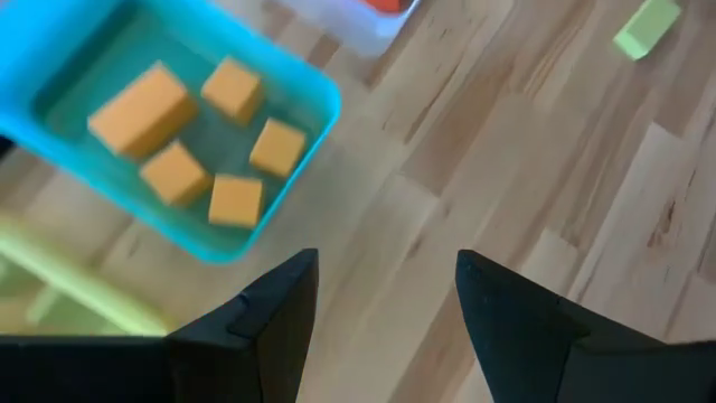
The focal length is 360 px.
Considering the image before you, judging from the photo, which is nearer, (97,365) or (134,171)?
(97,365)

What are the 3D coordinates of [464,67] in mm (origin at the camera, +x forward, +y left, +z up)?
(308, -89, 117)

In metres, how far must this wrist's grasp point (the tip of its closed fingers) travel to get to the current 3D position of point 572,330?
0.054

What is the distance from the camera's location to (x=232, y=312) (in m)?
0.066

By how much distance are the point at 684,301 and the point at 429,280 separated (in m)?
0.228

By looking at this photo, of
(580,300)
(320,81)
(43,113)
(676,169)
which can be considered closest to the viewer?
(320,81)

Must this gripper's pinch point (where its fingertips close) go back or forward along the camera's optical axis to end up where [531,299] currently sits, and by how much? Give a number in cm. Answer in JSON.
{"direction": "back", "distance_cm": 3.5}

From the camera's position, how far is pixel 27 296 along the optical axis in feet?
0.770

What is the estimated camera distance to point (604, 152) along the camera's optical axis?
0.315 m

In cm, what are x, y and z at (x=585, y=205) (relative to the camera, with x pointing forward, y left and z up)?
(30.5, -19.1, -0.1)

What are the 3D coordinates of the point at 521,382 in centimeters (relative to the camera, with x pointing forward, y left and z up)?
(7.4, -3.3, -3.7)

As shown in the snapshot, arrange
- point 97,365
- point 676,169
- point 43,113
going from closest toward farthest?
point 97,365, point 43,113, point 676,169

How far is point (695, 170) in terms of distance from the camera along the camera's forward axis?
0.326 metres

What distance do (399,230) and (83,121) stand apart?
0.242m

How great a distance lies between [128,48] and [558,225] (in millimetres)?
364

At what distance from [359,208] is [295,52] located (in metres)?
0.135

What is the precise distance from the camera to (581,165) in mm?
310

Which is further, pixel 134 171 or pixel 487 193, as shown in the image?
pixel 487 193

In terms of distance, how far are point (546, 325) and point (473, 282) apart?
0.094 feet

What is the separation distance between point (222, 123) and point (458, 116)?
187 mm

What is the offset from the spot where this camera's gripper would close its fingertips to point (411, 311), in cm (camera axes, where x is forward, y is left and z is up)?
(15.5, -2.7, -5.9)

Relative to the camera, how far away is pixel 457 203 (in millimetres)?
289

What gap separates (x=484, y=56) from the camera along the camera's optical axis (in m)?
0.313

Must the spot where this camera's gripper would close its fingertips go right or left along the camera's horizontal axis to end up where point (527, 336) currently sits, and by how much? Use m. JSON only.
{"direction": "right", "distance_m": 0.023}

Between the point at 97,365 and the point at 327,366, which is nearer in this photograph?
the point at 97,365

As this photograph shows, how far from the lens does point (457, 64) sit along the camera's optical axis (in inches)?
12.11

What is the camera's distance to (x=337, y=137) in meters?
0.283
